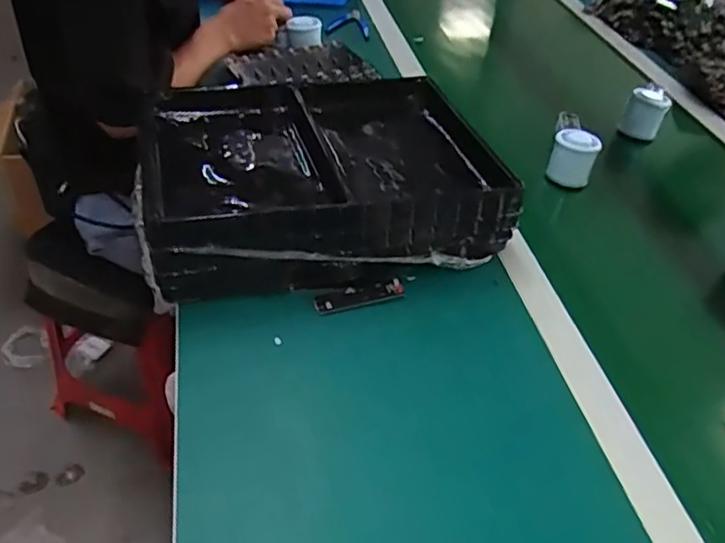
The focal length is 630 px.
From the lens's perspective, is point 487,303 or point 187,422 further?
point 487,303

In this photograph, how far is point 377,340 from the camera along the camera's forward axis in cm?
62.5

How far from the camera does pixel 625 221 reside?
0.833 meters

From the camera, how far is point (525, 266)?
68.0cm

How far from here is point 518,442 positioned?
0.605 metres

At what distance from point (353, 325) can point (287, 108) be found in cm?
30.6

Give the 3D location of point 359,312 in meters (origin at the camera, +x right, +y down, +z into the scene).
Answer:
(-0.003, 0.041, 0.626)

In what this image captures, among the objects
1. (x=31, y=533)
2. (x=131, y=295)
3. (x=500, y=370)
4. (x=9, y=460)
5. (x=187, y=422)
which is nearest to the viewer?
(x=187, y=422)

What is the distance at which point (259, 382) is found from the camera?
1.916ft

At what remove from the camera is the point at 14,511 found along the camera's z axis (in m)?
1.186

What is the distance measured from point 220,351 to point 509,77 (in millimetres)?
1518

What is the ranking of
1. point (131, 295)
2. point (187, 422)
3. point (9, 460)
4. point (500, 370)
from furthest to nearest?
point (9, 460) > point (131, 295) > point (500, 370) > point (187, 422)

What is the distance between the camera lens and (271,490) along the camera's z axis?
1.906 feet

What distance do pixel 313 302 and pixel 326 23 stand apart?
691 millimetres

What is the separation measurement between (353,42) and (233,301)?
693 mm

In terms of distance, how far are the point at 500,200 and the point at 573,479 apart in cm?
28.1

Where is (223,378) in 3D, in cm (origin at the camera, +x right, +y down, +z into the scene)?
(-12.9, 9.9, 58.1)

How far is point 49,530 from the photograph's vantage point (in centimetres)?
116.4

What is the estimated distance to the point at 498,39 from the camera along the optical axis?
176.0 cm

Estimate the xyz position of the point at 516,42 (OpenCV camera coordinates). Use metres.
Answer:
(0.425, -0.634, 1.741)

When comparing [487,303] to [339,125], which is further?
[339,125]

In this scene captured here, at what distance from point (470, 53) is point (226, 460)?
153.6 cm
